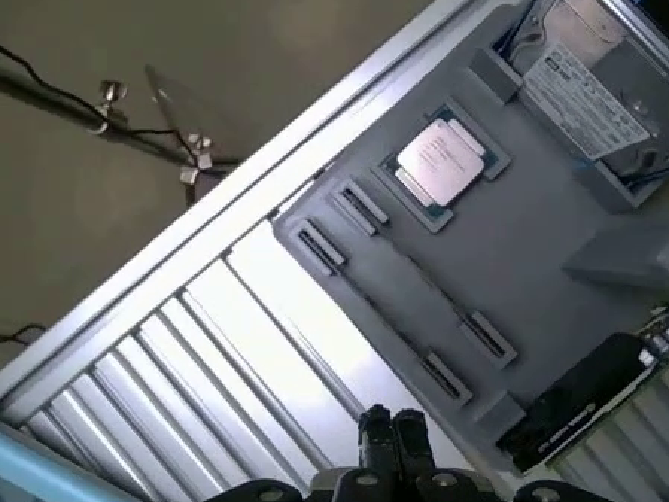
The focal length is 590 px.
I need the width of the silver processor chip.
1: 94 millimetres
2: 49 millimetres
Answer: 2: 49 millimetres
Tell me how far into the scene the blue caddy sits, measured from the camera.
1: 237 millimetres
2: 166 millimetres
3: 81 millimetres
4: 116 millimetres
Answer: 1: 237 millimetres
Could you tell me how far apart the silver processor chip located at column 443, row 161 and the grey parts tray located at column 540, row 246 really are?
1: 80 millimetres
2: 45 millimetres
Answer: 1: 80 millimetres
